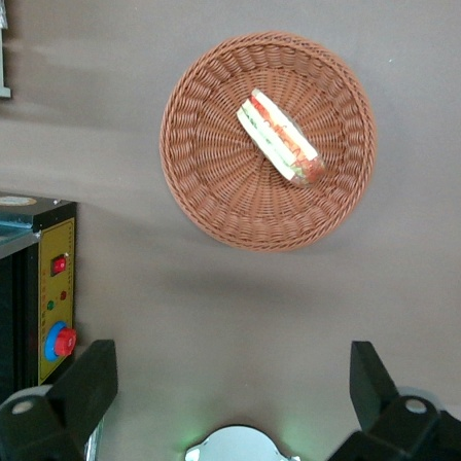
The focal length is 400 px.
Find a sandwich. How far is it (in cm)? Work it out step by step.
Location: (279, 138)
Endpoints: (264, 153), (295, 126)
Span in the image = sqrt((295 - 264)^2 + (153 - 126)^2) = 41 px
Actual span ≈ 5.1 cm
Depth = focal length * actual span / span in the image = 400 * 5.1 / 41 = 49.8 cm
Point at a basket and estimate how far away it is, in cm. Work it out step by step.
Location: (203, 178)
Endpoints: (268, 32), (268, 250)
Span in the image = 250 - 32 = 218 px
Actual span ≈ 29.2 cm
Depth = focal length * actual span / span in the image = 400 * 29.2 / 218 = 53.6 cm
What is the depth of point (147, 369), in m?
0.674
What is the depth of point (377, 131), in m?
0.585
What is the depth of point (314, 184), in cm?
59.3
